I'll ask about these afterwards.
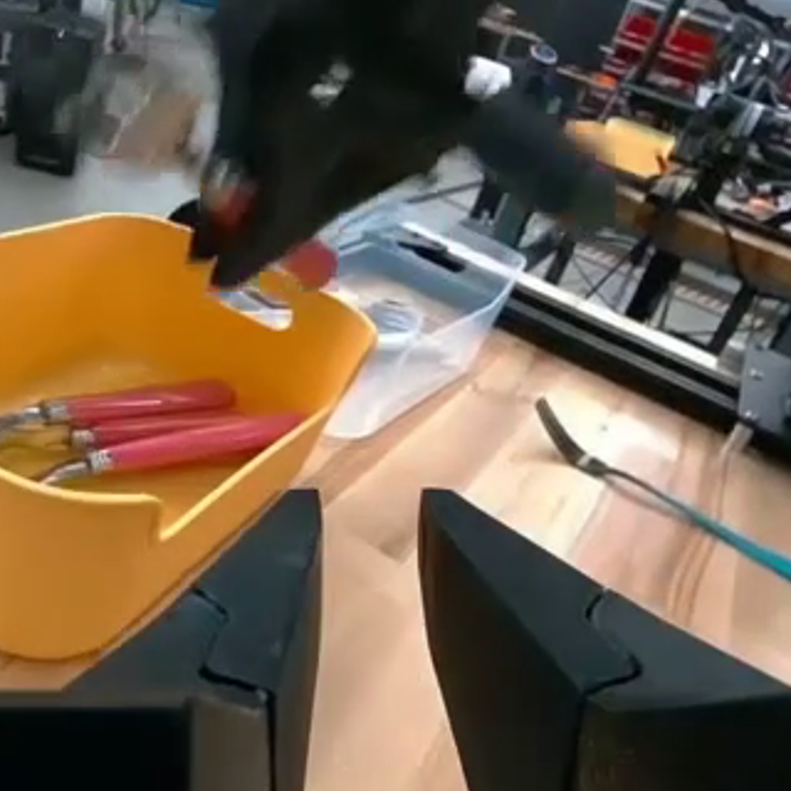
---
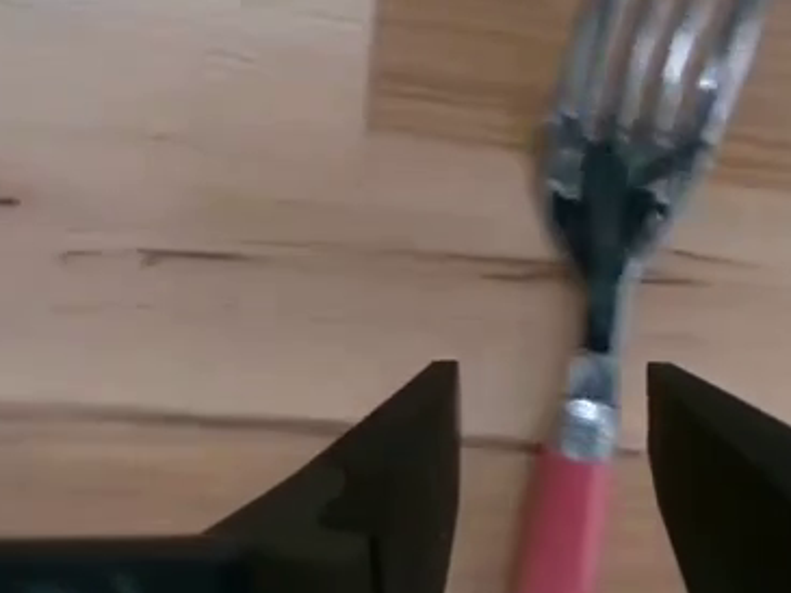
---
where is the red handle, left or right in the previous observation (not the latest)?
Left
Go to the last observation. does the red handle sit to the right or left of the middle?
Right
